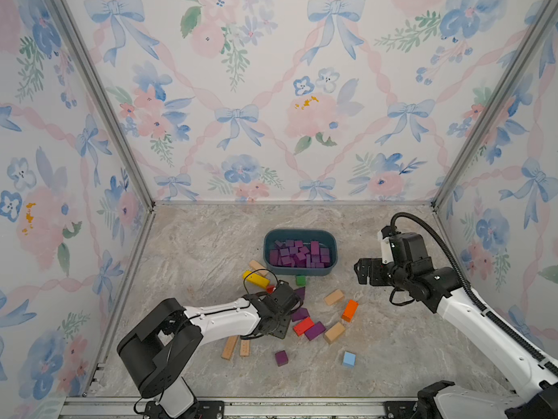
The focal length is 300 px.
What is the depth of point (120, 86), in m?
0.903
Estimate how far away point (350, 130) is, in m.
1.019
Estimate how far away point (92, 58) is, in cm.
84.0
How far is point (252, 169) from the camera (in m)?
1.143
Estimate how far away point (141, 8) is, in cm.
75.7
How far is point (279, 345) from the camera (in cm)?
87.6
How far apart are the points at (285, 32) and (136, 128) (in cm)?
56.4
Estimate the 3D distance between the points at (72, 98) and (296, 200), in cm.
81.1
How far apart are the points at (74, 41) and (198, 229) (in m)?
0.646
